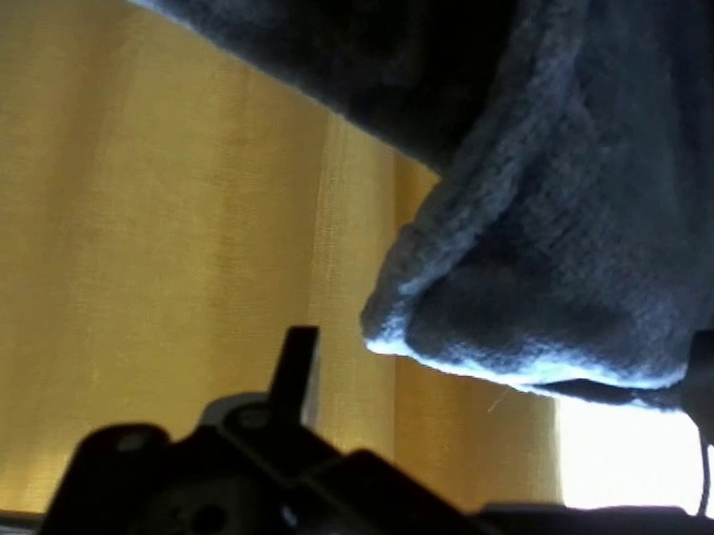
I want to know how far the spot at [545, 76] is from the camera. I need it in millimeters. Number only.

135

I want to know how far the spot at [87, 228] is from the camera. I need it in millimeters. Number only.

918

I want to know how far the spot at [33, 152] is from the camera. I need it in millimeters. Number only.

956

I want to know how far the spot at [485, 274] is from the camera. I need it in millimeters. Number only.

154

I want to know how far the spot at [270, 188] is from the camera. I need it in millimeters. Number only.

935

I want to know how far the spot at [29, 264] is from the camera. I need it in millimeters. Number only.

908

